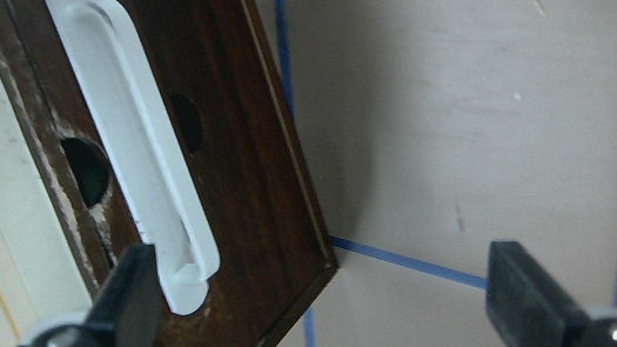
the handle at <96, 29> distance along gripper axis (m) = 0.133
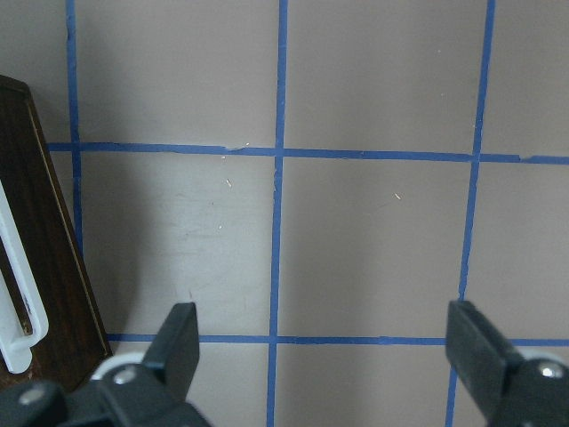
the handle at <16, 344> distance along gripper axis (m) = 0.155
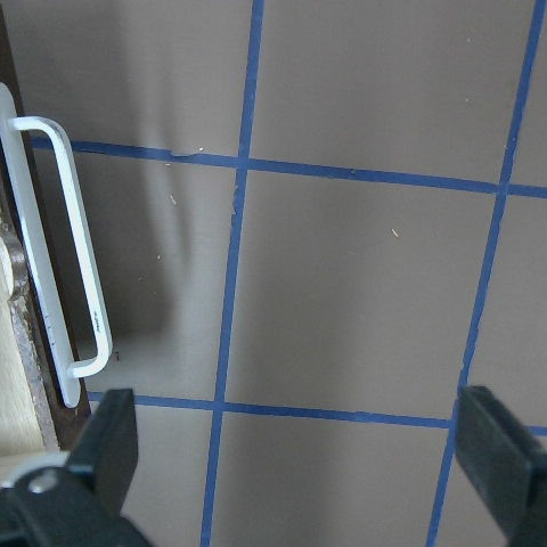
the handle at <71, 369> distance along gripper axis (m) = 0.179
